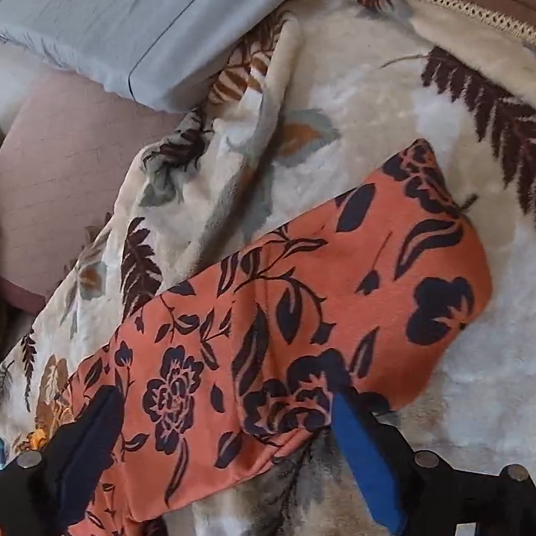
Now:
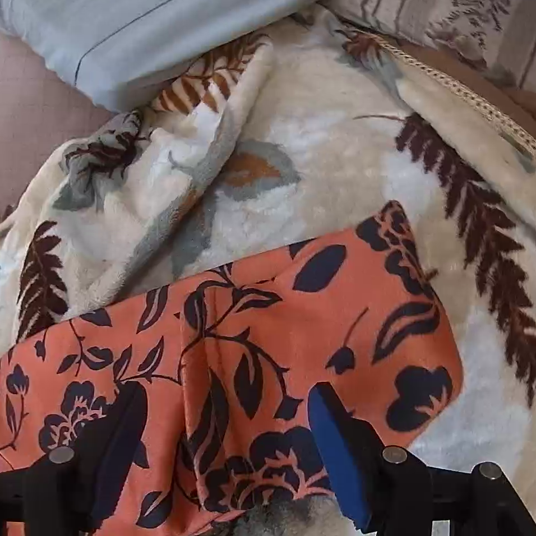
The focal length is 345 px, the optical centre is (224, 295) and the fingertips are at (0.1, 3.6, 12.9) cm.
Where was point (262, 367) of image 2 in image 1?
[302, 299]
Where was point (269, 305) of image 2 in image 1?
[315, 249]
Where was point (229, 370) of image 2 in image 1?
[273, 303]
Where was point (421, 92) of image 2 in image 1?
[435, 24]
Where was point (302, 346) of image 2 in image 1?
[338, 277]
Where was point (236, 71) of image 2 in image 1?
[270, 51]
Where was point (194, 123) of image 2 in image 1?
[247, 106]
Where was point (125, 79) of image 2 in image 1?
[171, 85]
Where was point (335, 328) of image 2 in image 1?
[366, 256]
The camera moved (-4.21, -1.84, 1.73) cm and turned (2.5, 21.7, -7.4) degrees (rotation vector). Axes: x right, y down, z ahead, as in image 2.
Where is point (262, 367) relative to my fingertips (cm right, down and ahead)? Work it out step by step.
Same point in image 1: (302, 299)
Lens distortion: small
Corrected for the turn = (302, 299) rotated by (-2.5, -21.7, 7.4) degrees = (168, 316)
Shift in x = 168 - 262 = -94 px
Pixels from centre = 168 - 224 = -56 px
Depth = (focal length × move right - pixels from centre × move ahead) / shift = (345 × (-4.21) - (-56) × 1.73) / (-94) = (-1452.45 - (-96.88)) / (-94) = -1355.57 / (-94) = 14.4 cm
Right of the camera = (x - centre x) × depth / focal length = (262 - 224) × 14.4 / 345 = 1.6 cm
Down from the camera = (y - centre y) × depth / focal length = (367 - 295) × 14.4 / 345 = 3.0 cm
From the fingertips = (right, down, depth) - fingertips = (1.6, 3.0, 14.4) - (0.1, 3.6, 12.9) = (1.5, -0.6, 1.5) cm
If I closed now, would that point be between the fingertips? no
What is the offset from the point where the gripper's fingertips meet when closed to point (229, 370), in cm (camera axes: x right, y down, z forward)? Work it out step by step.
Same point in image 1: (273, 303)
Lens distortion: small
Corrected for the turn = (273, 303) rotated by (-2.5, -21.7, 7.4) degrees = (138, 316)
Shift in x = 138 - 229 = -91 px
Pixels from centre = 138 - 224 = -86 px
Depth = (focal length × move right - pixels from centre × move ahead) / shift = (345 × (-4.21) - (-86) × 1.73) / (-91) = (-1452.45 - (-148.78)) / (-91) = -1303.67 / (-91) = 14.3 cm
Right of the camera = (x - centre x) × depth / focal length = (229 - 224) × 14.3 / 345 = 0.2 cm
Down from the camera = (y - centre y) × depth / focal length = (370 - 295) × 14.3 / 345 = 3.1 cm
From the fingertips = (right, down, depth) - fingertips = (0.2, 3.1, 14.3) - (0.1, 3.6, 12.9) = (0.1, -0.5, 1.4) cm
If I closed now, would that point be between the fingertips? maybe
